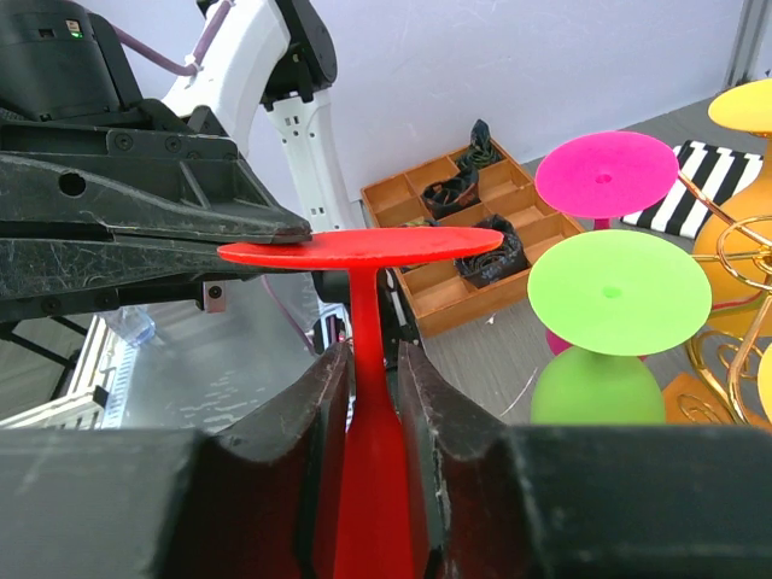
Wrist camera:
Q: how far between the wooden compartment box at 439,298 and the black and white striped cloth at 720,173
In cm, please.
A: About 45.7 cm, straight-line.
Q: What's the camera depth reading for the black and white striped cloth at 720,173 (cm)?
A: About 69.3 cm.
